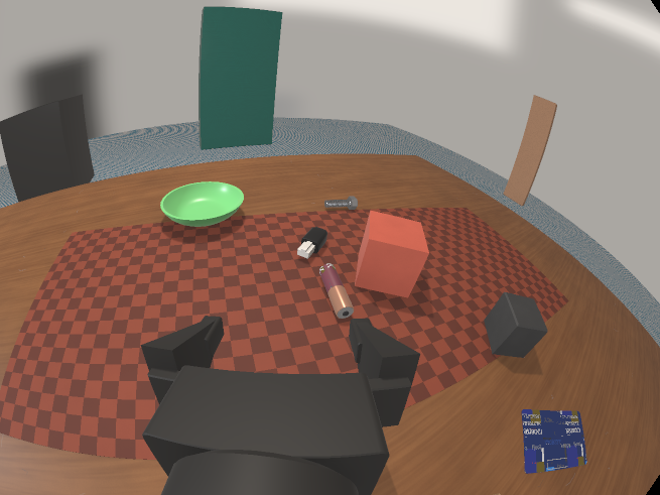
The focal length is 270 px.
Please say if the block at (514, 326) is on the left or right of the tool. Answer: Confirmed: right.
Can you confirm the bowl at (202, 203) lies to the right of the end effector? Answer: No.
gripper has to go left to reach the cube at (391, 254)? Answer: No.
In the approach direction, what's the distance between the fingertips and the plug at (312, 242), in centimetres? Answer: About 13.1 cm along the axis.
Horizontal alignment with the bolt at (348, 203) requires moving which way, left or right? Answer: Right, no doubt.
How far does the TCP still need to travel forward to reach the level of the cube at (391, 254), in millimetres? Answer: About 78 mm.
